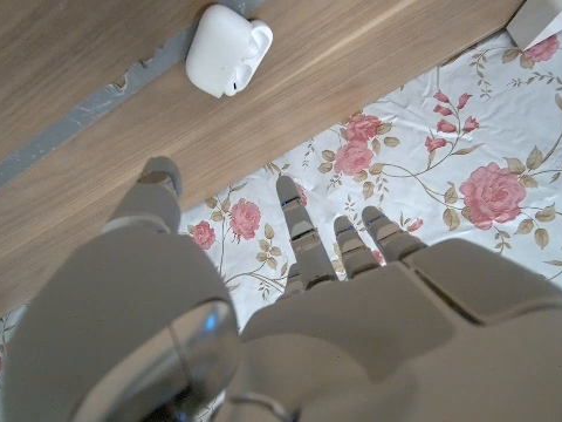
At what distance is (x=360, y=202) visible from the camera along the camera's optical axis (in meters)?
0.409

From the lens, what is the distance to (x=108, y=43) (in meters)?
0.168

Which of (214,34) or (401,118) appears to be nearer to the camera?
(214,34)

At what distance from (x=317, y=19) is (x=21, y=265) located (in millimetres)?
496

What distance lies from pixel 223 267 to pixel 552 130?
52.8 cm

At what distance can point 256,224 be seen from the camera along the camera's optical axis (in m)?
0.454

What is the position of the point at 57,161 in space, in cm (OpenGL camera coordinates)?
(-19.8, 4.0, -23.7)

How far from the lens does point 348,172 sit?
1.369ft

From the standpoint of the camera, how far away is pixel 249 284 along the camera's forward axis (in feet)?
1.500

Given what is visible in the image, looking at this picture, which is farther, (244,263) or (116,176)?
(244,263)

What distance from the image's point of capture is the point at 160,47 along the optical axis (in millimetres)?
185

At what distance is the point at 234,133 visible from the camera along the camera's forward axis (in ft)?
1.054

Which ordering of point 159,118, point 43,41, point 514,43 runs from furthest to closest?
point 514,43, point 159,118, point 43,41

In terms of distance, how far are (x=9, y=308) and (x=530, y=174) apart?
92.8 centimetres

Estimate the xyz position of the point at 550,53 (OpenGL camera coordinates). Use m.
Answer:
(0.382, 0.204, -0.365)

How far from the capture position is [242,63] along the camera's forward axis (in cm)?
19.8

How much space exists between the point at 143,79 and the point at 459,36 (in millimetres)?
400

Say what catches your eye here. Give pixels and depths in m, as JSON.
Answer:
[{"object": "power strip", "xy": [545, 18], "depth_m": 0.327}, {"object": "case", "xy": [225, 50], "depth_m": 0.183}]
